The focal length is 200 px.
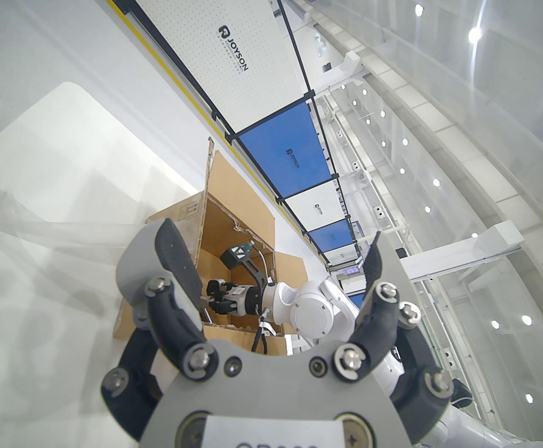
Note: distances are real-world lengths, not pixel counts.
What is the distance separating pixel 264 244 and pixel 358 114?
8.278 meters

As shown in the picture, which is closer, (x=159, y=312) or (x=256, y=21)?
(x=159, y=312)

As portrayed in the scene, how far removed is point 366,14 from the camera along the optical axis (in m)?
5.486

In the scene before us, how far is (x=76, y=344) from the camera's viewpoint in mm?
259

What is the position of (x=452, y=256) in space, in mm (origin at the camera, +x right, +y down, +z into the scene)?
(4251, 766, 4704)

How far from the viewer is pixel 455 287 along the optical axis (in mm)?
6287

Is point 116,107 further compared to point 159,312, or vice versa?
point 116,107

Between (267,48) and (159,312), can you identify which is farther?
(267,48)

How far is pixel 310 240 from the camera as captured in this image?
4.901m

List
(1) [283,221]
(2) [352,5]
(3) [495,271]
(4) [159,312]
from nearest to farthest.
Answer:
(4) [159,312], (1) [283,221], (3) [495,271], (2) [352,5]

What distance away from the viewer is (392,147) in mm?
6604

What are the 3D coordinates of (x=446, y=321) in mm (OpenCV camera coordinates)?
(5353, 3060, 6048)

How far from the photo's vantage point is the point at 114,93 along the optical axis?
125.3cm

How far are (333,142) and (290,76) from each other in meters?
5.029

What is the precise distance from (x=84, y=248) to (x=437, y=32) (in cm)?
682.0

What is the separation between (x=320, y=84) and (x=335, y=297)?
7.413m

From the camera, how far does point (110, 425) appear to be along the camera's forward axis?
25.6cm

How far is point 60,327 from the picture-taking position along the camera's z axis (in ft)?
0.820

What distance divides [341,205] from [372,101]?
16.425 ft

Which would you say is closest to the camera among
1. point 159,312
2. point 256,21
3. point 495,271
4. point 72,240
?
point 159,312

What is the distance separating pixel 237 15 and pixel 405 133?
6.013 m

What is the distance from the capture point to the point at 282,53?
193.5 centimetres

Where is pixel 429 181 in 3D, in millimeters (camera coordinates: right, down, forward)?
(4357, -1227, 5615)
